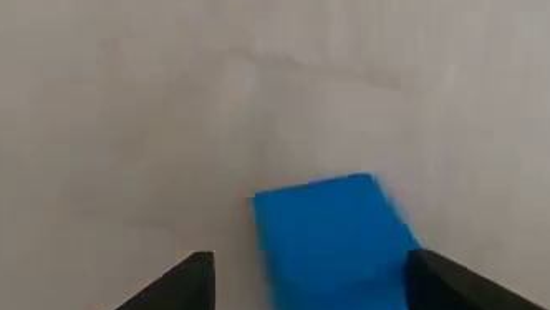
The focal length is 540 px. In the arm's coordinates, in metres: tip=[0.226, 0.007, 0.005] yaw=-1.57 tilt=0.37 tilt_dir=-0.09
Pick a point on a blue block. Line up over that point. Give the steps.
Blue block: pixel (338, 241)
Where the gripper would land: (308, 273)
Gap right in the picture ≈ 0.007 m
Gap up in the picture ≈ 0.006 m
Picture right, in the arm's axes = (cos(yaw), sin(yaw)) = (cos(-1.57), sin(-1.57)) = (0.001, -1.000)
Picture up, in the arm's axes = (-sin(yaw), cos(yaw)) = (1.000, 0.001)
Move = gap right · picture right + gap up · picture up = 0.007 · (0.001, -1.000) + 0.006 · (1.000, 0.001) = (0.006, -0.007) m
New position = tip + move = (0.226, 0.007) + (0.006, -0.007) = (0.232, 0.000) m
Distance to move = √(0.006² + (-0.007)²) = 0.009 m
Already lined up (within 0.02 m)? 0.009 < 0.02, so yes
